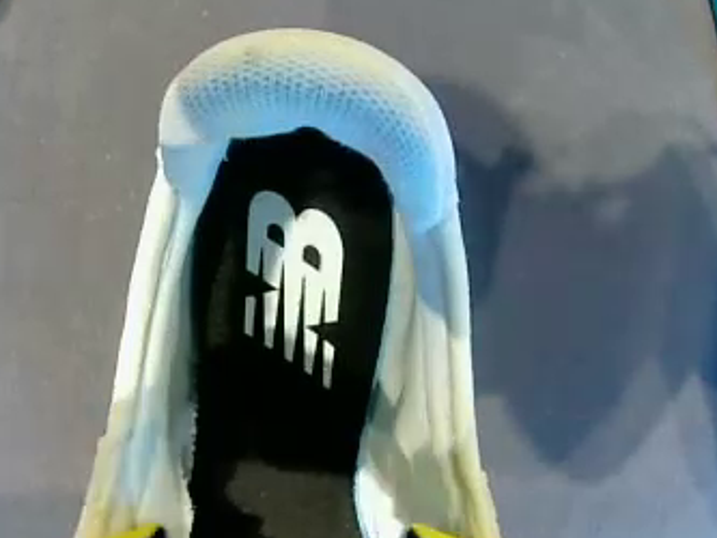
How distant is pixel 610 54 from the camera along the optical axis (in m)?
0.184

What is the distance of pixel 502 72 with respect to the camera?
17.8 centimetres

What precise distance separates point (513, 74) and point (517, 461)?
0.573 ft

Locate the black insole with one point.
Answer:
[293,394]

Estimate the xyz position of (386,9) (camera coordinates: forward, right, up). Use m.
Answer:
(0.171, 0.016, 0.111)

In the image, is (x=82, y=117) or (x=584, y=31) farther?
(x=584, y=31)

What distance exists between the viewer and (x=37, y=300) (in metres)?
0.160

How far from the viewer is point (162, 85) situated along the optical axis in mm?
162

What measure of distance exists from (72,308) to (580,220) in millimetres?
223

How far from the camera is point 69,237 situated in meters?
0.160

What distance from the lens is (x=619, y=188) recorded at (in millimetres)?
188

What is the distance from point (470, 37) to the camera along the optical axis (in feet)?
0.576

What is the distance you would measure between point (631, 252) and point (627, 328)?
3.6 centimetres

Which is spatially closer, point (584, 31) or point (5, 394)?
point (5, 394)

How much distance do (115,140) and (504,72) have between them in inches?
6.45

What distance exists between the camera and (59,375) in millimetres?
163

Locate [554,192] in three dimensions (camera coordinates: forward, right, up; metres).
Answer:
(0.184, 0.086, 0.036)
